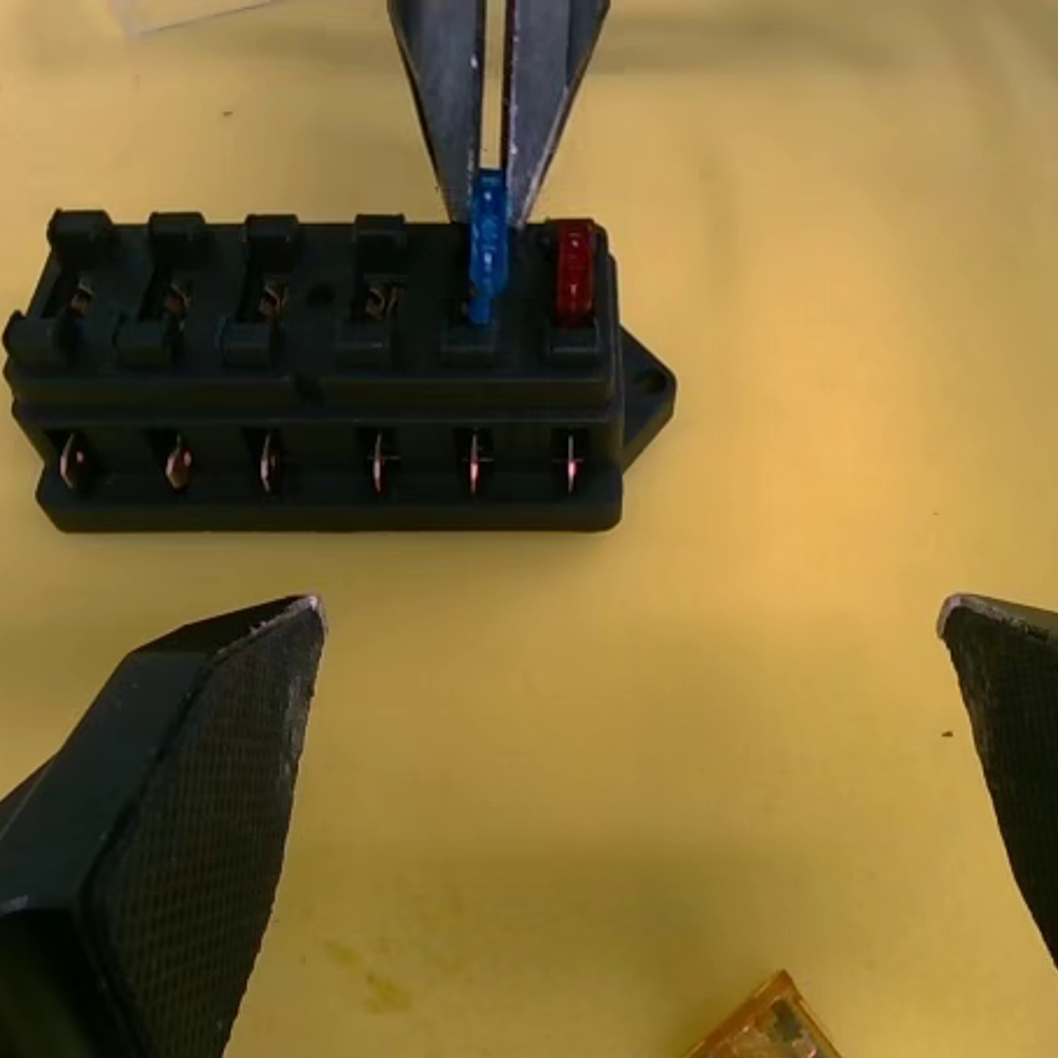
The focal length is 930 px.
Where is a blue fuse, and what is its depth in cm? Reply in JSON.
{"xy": [490, 192], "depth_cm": 13.1}
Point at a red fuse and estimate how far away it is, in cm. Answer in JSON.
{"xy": [579, 234], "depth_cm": 14.4}
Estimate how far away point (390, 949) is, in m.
0.125
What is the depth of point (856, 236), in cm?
19.4
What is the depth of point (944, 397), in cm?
17.2
